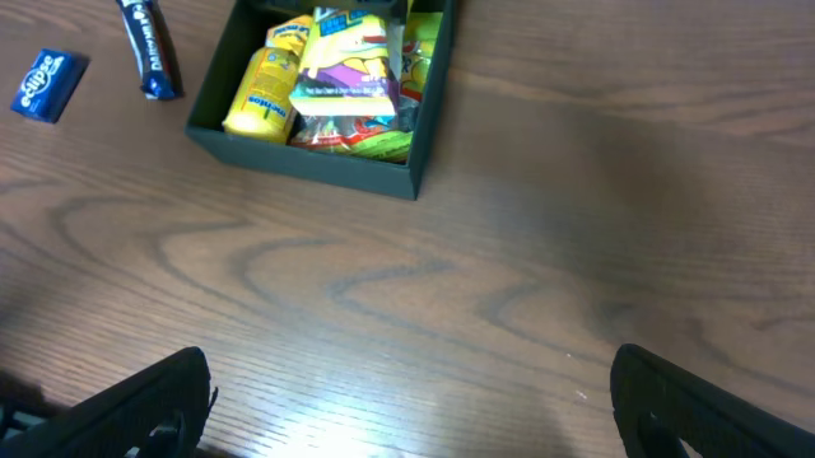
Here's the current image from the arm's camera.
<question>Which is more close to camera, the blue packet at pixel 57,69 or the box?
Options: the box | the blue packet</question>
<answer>the box</answer>
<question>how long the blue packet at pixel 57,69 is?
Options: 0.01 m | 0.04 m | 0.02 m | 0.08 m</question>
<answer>0.08 m</answer>
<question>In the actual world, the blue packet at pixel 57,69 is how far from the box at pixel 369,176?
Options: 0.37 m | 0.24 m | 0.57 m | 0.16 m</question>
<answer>0.37 m</answer>
